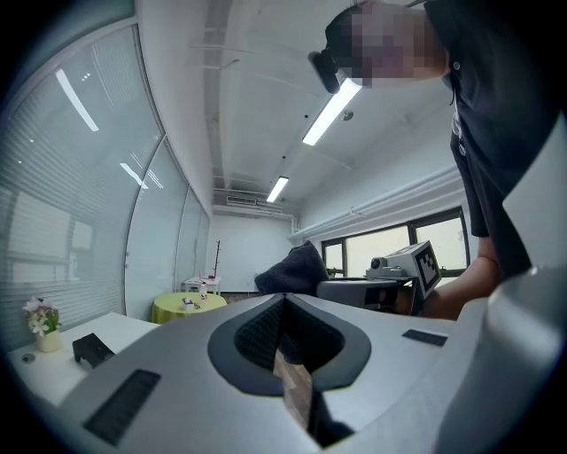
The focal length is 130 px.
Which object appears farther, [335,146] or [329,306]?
[335,146]

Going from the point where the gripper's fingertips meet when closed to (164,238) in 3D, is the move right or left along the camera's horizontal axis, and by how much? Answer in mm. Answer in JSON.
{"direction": "left", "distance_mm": 1416}

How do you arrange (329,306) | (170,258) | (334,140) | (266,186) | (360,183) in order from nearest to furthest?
(329,306)
(170,258)
(334,140)
(360,183)
(266,186)

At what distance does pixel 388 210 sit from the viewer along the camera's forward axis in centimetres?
195.3

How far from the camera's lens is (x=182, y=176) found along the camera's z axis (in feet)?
5.205

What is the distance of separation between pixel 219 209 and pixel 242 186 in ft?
3.031

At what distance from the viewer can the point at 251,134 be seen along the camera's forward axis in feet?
6.990

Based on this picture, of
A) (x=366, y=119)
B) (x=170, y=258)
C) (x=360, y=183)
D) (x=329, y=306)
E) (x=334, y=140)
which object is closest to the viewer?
(x=329, y=306)

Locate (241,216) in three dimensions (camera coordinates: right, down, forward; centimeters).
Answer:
(-129.0, -35.3, 396.6)

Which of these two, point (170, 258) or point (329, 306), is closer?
point (329, 306)

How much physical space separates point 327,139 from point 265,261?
11.452ft

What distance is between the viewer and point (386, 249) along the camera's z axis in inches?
89.80

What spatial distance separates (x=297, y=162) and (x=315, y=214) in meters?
1.488

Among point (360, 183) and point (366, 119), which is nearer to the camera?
point (366, 119)

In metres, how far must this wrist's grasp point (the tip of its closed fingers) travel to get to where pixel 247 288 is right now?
4.079

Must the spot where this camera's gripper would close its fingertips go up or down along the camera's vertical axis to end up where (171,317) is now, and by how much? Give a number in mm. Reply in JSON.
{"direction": "down", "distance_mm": 751}

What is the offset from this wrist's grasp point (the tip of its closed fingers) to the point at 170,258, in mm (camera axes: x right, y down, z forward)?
(-1486, 340, 1316)

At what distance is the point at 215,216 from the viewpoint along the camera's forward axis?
3642 millimetres

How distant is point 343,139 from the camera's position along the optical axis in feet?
6.739

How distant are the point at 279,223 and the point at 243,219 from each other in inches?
47.03

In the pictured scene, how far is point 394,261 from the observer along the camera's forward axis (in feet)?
0.503

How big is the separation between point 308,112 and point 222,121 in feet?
4.632

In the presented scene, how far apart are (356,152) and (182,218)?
3337 mm

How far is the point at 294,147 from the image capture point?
243.2 cm

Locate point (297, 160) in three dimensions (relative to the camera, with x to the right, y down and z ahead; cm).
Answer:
(28.0, -142.9, 261.3)

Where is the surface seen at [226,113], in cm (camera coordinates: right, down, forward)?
(-91.0, -181.8, 164.9)

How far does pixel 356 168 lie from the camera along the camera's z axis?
244.6cm
